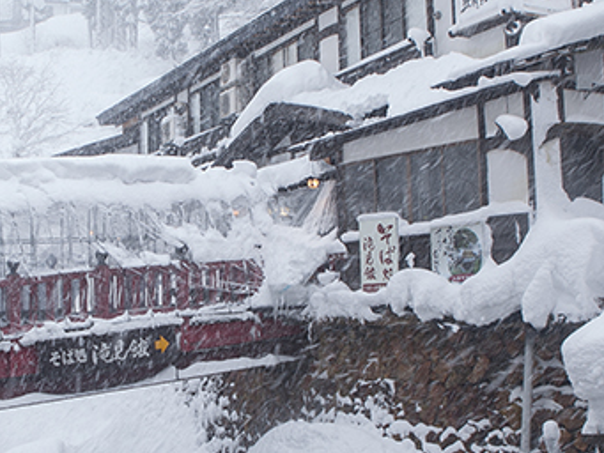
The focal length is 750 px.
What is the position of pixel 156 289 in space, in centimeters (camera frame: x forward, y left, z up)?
(1280, 255, -110)

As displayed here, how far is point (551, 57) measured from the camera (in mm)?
12978

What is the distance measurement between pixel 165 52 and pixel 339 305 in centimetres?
4037

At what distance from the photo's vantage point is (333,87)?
18.3 m

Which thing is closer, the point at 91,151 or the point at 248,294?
the point at 248,294

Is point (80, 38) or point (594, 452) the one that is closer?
point (594, 452)

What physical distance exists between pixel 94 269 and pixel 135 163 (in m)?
2.17

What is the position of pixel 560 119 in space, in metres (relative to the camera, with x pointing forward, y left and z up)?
(13.51, -4.32, 1.83)

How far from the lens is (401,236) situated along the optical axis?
1502cm

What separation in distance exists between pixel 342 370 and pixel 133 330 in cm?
410

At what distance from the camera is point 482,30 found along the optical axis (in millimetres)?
15375

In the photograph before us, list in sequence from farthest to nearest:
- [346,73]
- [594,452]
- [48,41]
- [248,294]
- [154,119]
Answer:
[48,41]
[154,119]
[346,73]
[248,294]
[594,452]

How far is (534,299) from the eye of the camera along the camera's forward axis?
1080cm

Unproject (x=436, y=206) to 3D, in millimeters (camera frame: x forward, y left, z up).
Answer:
(15589, -2626, 409)

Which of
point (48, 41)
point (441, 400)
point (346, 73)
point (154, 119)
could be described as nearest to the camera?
point (441, 400)

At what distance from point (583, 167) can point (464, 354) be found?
4.60 m

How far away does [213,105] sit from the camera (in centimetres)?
2559

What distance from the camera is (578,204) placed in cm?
1355

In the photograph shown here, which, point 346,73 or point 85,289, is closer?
point 85,289

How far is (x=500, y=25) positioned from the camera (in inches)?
592

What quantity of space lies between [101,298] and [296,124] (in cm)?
693

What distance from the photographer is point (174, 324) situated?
1299cm

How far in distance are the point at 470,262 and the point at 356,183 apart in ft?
14.9
